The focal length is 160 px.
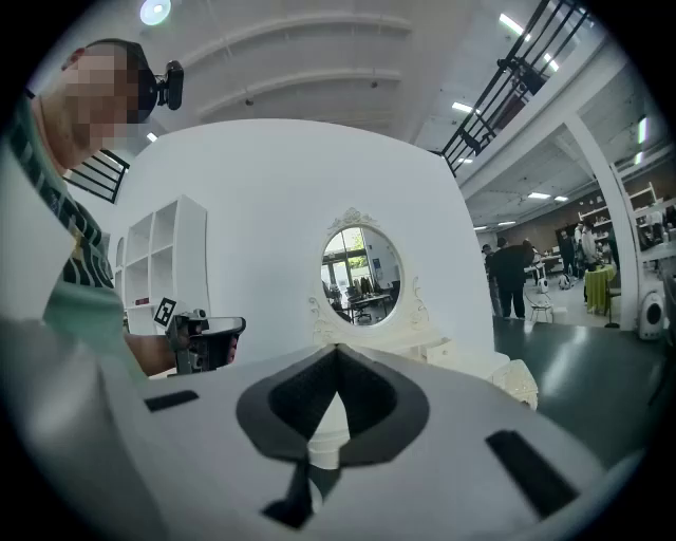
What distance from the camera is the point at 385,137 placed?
39.95 inches

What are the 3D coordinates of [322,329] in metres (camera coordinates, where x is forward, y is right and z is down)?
(0.813, -0.081, 0.322)

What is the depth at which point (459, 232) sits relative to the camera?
0.917m

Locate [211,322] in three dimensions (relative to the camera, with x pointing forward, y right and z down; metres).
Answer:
(0.234, -0.226, 0.097)

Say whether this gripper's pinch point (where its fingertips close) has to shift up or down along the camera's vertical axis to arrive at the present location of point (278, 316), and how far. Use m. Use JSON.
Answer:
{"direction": "down", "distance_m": 0.209}

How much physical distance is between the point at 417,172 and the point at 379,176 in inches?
12.15

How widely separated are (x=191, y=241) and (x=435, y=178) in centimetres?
170.1

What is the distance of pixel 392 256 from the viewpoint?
0.915m

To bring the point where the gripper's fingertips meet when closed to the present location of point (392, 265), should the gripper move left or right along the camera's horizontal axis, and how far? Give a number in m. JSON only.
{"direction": "right", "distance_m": 0.327}

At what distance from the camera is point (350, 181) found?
3.021ft

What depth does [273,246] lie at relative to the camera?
870mm

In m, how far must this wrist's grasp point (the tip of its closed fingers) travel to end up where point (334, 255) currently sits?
0.810

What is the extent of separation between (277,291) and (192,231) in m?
0.679

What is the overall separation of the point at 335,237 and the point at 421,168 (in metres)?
0.837

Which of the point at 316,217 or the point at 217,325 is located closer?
the point at 217,325

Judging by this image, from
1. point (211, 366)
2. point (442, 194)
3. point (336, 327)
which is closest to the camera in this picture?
point (211, 366)

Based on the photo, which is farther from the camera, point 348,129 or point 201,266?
point 348,129

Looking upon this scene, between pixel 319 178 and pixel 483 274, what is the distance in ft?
4.237

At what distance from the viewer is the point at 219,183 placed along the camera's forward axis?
36.06 inches

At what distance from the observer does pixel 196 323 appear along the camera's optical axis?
0.739 feet

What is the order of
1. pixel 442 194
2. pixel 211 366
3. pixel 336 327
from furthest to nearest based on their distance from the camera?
pixel 442 194 → pixel 336 327 → pixel 211 366

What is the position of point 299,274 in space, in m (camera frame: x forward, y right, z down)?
(0.851, -0.209, 0.031)

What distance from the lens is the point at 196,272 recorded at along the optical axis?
0.796 meters

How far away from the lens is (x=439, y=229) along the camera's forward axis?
0.905m

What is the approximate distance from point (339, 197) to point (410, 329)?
0.865 metres

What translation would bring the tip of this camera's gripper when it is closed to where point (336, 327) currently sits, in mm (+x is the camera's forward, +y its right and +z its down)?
(708, -1, 257)

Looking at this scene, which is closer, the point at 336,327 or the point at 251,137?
the point at 336,327
